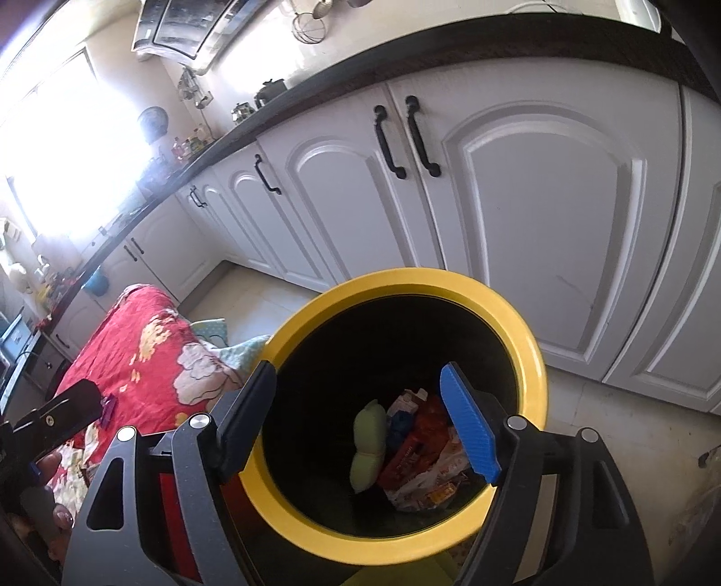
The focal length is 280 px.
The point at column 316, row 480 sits 10 in from the camera.
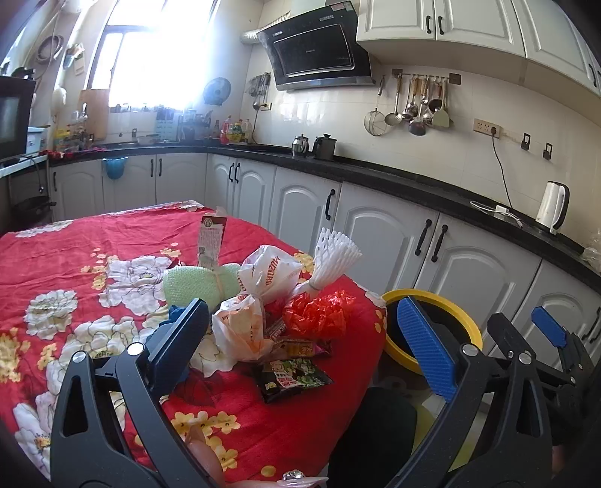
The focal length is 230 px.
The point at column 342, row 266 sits 11 in from the camera.
